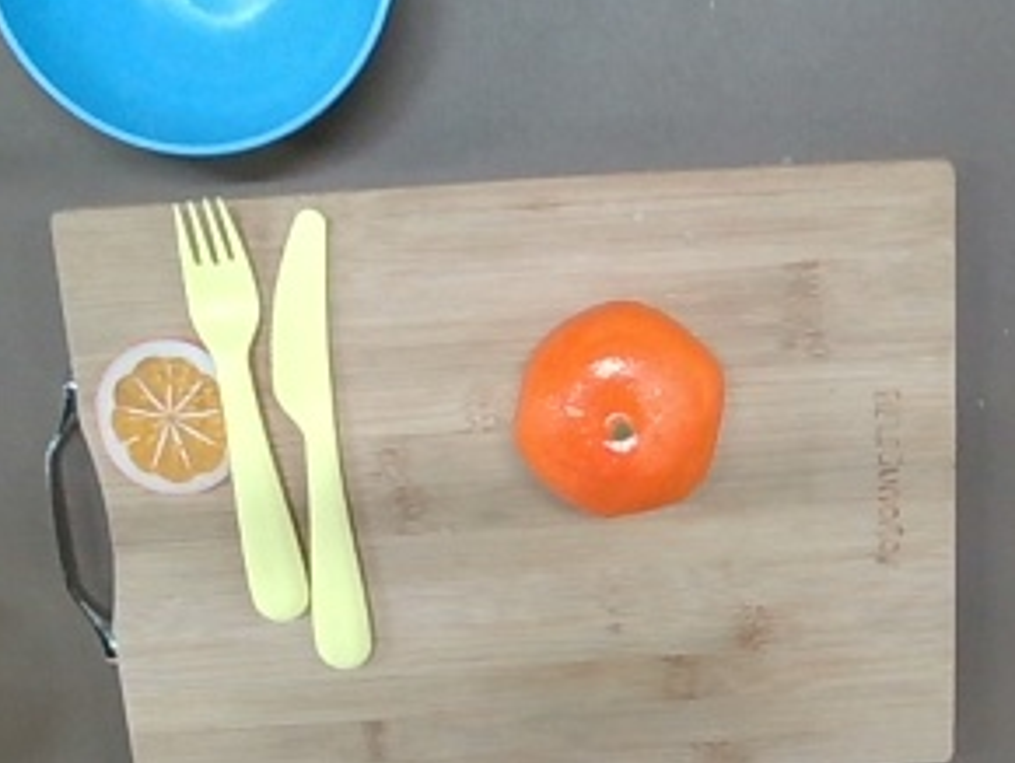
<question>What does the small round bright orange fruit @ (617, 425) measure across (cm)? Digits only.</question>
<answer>7.0</answer>
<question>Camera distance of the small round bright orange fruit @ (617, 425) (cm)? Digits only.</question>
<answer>45.7</answer>
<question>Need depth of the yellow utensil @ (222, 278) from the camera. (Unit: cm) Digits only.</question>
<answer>49.1</answer>
